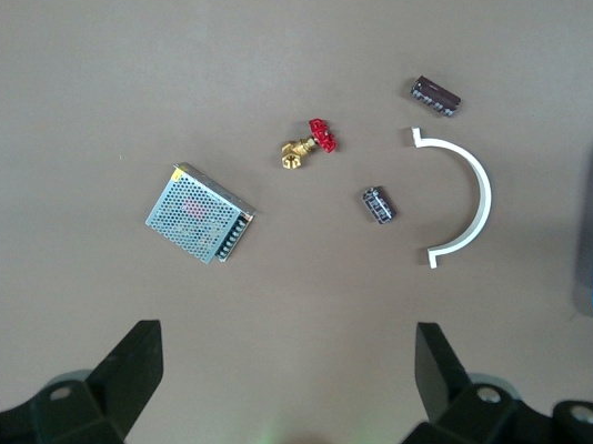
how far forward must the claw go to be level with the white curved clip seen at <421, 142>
415 mm
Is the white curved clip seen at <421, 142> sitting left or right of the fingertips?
right
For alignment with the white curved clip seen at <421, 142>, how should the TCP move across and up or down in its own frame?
right: 150 mm, up: 80 mm
